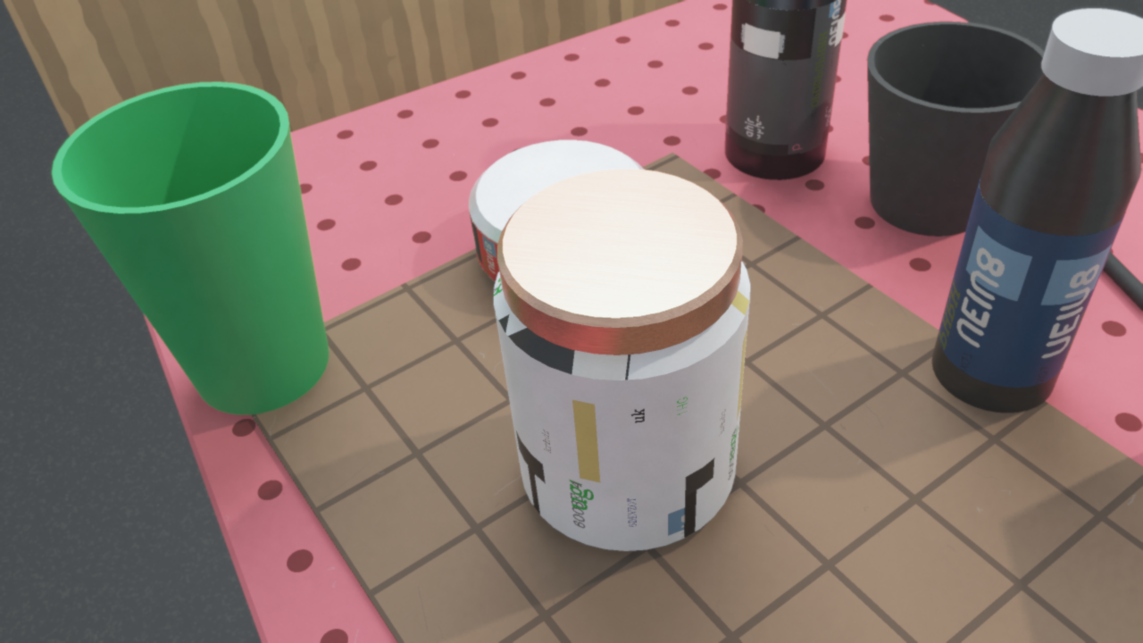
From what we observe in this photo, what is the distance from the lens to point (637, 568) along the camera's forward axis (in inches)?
13.59

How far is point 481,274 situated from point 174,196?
0.453ft

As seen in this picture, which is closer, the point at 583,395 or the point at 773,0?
the point at 583,395

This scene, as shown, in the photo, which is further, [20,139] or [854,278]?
[20,139]

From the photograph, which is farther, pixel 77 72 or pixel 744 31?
pixel 77 72

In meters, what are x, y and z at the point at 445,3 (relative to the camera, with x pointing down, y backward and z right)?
(-0.243, -0.754, -0.097)

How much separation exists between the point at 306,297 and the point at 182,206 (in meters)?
0.077

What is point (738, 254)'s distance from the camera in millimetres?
290

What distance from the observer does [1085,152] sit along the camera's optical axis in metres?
0.307

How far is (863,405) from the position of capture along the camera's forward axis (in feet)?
1.284

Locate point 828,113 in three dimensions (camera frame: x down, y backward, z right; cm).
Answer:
(-10.4, -49.2, 12.8)

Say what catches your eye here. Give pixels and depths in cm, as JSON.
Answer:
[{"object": "cup", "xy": [211, 246], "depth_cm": 33.8}, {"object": "jar", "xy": [624, 354], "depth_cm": 28.0}]

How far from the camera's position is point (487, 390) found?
0.410 meters

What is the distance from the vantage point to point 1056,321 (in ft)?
1.150

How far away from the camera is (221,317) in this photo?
0.363m

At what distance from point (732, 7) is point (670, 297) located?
24.2 centimetres

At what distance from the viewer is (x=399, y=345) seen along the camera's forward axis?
43.3 centimetres

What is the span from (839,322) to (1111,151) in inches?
5.53
